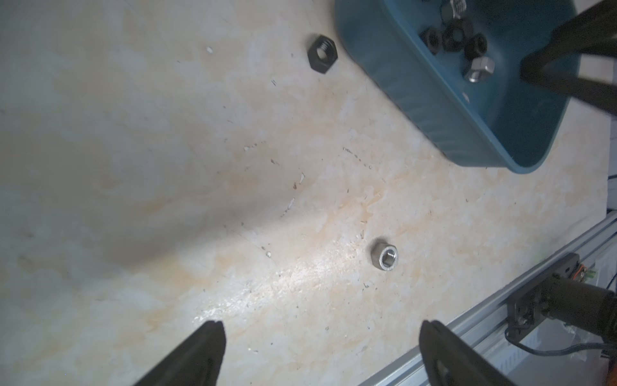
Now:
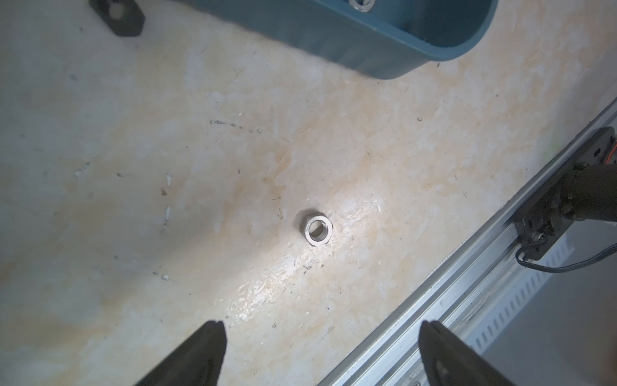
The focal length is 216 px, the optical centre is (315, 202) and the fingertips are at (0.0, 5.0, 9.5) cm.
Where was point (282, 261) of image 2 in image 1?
[351, 273]
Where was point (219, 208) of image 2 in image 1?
[325, 213]
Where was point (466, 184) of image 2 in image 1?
[483, 261]
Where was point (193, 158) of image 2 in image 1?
[323, 169]
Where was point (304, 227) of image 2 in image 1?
[378, 251]
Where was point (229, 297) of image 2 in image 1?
[305, 289]
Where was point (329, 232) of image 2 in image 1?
[394, 262]
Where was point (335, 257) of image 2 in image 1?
[386, 284]
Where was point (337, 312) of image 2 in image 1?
[373, 334]
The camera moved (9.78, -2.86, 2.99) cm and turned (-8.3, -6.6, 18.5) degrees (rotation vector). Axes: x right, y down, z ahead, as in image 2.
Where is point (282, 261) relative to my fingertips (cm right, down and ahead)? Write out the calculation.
Match in image 1: (351, 273)
Lens distortion: small
Without the rotation = (351, 273) rotated by (8.3, 6.6, -18.5) degrees = (391, 223)
Disparity in x = 391 - 282 = 109 px
Pixels from centre = 391 - 315 = 76 px
Depth = (focal length * move right - pixels from centre * move ahead) / disparity = (216 * 9.78 - 76 * 2.99) / 109 = (2112.48 - 227.24) / 109 = 1885.24 / 109 = 17.3 cm
Right of the camera ≈ -2.6 cm
Down from the camera ≈ 4.3 cm
From the fingertips = (right, down, depth) - fingertips = (-2.6, 4.3, 17.3) - (0.0, 5.0, 9.5) = (-2.6, -0.7, 7.8) cm
Is that point where the fingertips would close? no
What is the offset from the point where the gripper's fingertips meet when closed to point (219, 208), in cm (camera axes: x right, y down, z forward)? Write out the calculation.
Match in image 1: (325, 213)
Lens distortion: small
Without the rotation = (325, 213) rotated by (8.3, 6.6, -18.5) degrees = (348, 174)
Disparity in x = 348 - 219 = 129 px
Pixels from centre = 348 - 315 = 33 px
Depth = (focal length * move right - pixels from centre * move ahead) / disparity = (216 * 9.78 - 33 * 2.99) / 129 = (2112.48 - 98.67) / 129 = 2013.81 / 129 = 15.6 cm
Right of the camera = (x - centre x) * depth / focal length = (219 - 315) * 15.6 / 216 = -6.9 cm
Down from the camera = (y - centre y) * depth / focal length = (208 - 202) * 15.6 / 216 = 0.4 cm
From the fingertips = (right, down, depth) - fingertips = (-6.9, 0.4, 15.6) - (0.0, 5.0, 9.5) = (-6.9, -4.6, 6.1) cm
Is that point where the fingertips would close? no
